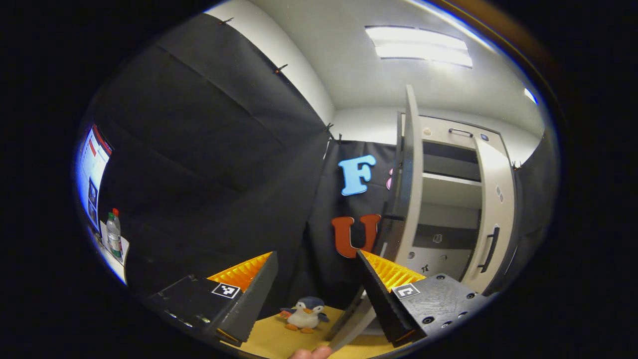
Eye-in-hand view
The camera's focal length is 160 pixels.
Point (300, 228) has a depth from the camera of 109.5 centimeters.
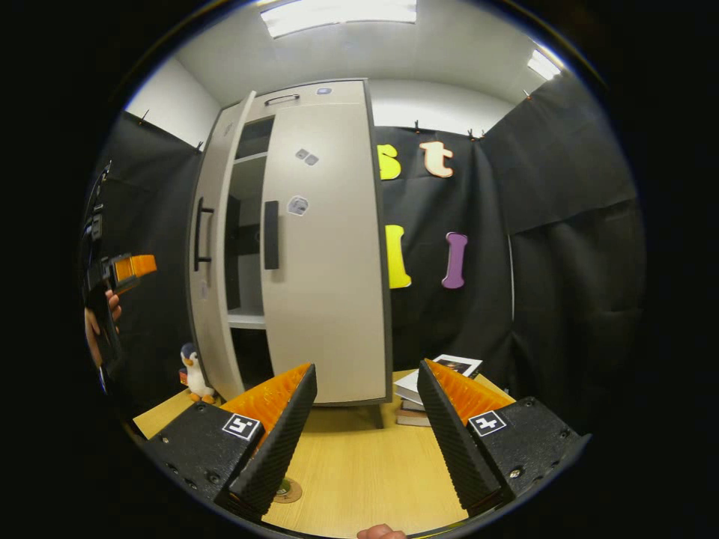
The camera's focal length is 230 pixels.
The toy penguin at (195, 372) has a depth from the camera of 43.6 centimeters.
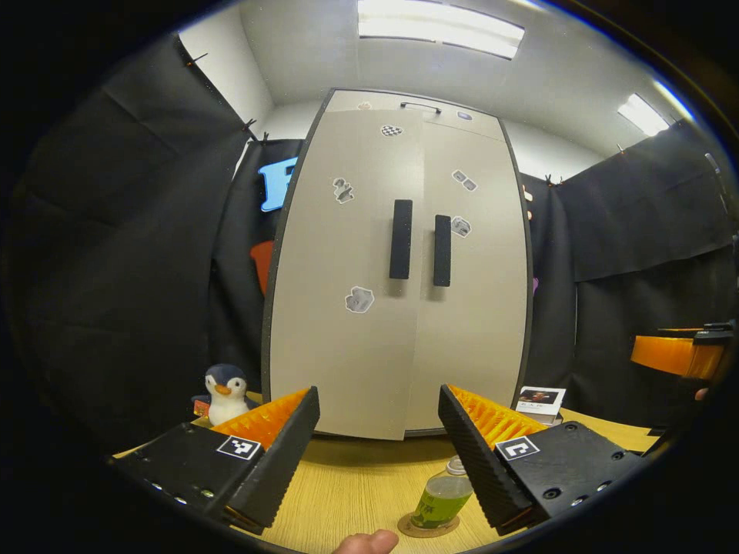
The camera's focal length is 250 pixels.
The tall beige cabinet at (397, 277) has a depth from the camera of 36.4 centimeters.
